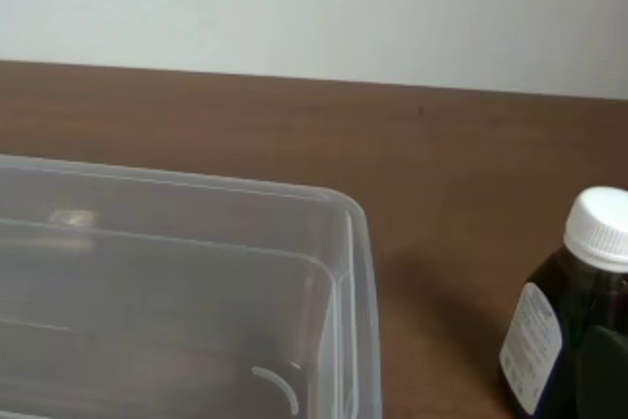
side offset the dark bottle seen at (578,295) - Right 14.0 centimeters
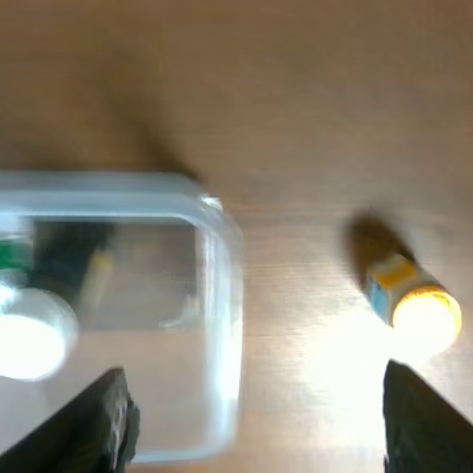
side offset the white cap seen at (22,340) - Left 8.4 centimeters
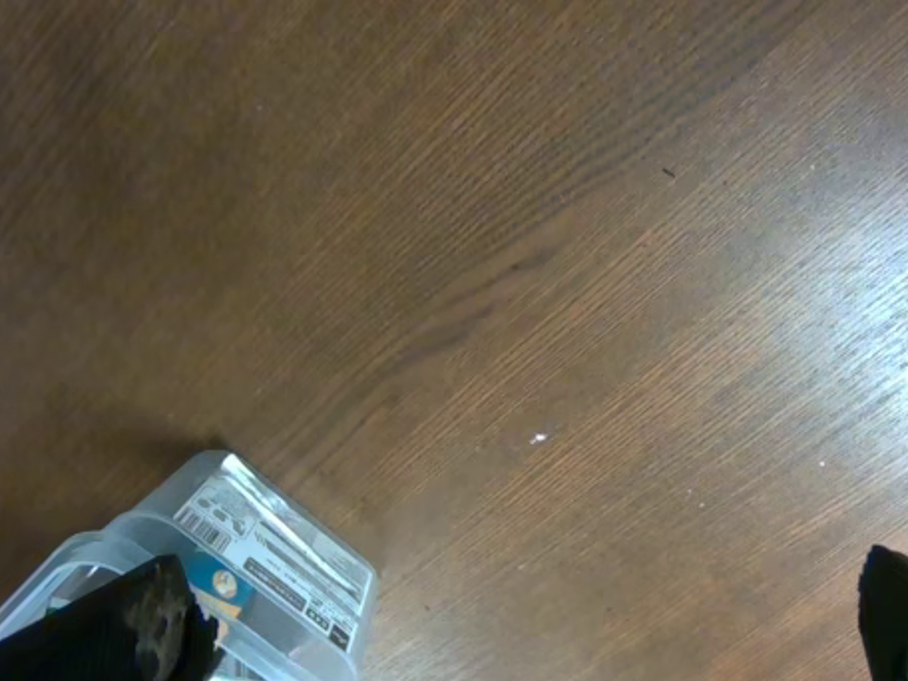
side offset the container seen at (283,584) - Left 9.2 centimeters
